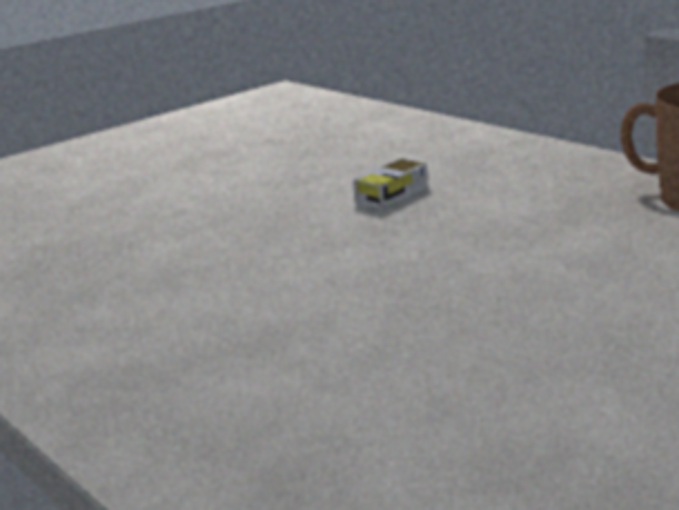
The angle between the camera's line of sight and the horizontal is 24 degrees.
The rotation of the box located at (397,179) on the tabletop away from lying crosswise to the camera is 45 degrees.
